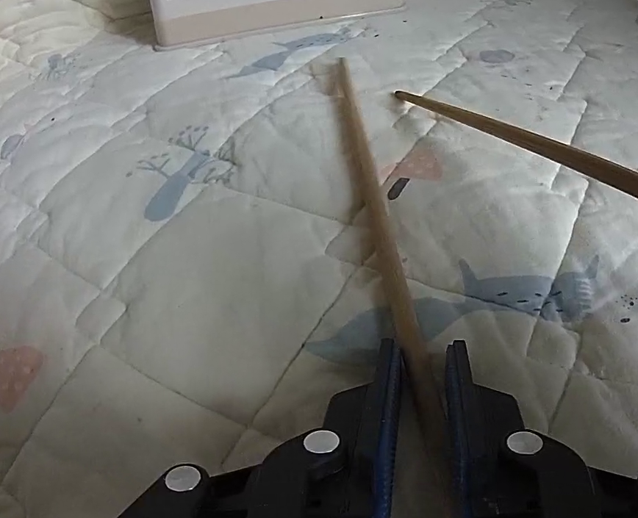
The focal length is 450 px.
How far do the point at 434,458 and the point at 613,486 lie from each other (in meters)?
0.05

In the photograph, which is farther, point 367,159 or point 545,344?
point 367,159

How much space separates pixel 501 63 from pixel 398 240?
0.16 metres

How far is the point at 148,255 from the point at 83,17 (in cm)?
29.3

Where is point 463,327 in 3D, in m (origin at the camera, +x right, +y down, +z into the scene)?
(0.043, 0.021, 0.130)

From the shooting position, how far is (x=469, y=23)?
0.28 meters

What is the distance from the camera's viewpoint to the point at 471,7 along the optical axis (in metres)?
0.31

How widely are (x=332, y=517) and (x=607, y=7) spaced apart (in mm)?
472

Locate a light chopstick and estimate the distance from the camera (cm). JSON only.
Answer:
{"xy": [373, 199], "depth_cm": 16.5}

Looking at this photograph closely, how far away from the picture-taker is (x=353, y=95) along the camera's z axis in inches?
8.43

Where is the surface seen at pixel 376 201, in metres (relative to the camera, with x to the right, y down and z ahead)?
(0.021, -0.021, 0.164)

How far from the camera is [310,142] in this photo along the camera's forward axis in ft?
0.64

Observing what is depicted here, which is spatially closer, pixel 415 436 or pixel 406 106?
pixel 415 436

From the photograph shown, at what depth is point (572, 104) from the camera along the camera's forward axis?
0.21m

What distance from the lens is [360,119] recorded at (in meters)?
0.20

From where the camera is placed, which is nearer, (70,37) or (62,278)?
(62,278)

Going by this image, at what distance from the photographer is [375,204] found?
0.16 m

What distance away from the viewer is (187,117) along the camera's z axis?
0.715 ft
